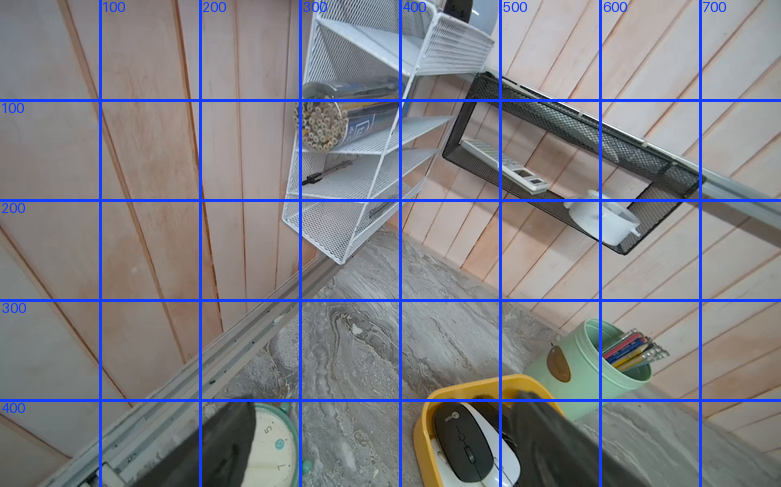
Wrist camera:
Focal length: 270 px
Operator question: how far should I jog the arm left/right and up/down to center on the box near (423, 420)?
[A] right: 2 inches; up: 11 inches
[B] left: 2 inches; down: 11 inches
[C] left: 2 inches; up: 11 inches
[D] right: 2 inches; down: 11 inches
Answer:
[D]
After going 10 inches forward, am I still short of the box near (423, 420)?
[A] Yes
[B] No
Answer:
[B]
